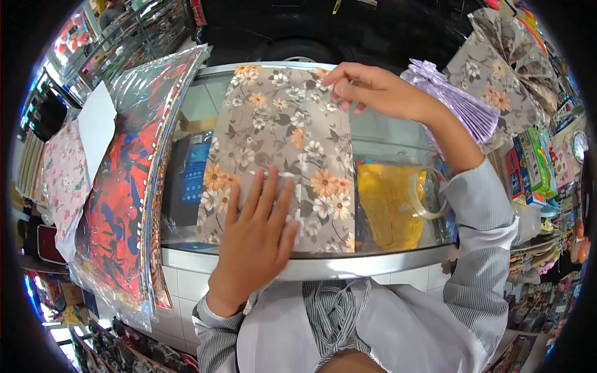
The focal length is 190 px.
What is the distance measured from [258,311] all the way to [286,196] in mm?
166

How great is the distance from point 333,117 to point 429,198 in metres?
0.386

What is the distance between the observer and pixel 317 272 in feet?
0.765

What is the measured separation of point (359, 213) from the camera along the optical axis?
433 millimetres

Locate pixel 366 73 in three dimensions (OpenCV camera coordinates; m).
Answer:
(0.070, -0.132, 0.174)

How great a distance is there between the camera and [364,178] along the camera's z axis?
44.5cm

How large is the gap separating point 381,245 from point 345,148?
0.798 ft

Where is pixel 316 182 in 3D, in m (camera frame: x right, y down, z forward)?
(0.018, -0.013, 0.257)

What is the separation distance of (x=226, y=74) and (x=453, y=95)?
0.413 m

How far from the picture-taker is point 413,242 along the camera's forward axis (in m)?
0.390

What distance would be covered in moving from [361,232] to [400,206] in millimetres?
125

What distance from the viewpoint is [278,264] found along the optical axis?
0.208m

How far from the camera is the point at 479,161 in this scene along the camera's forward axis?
0.144 meters

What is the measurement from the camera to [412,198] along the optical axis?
0.869ft

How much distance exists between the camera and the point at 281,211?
0.236 meters

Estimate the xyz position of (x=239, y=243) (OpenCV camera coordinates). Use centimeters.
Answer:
(-7.1, 5.6, 20.1)

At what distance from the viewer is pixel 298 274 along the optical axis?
23.0cm
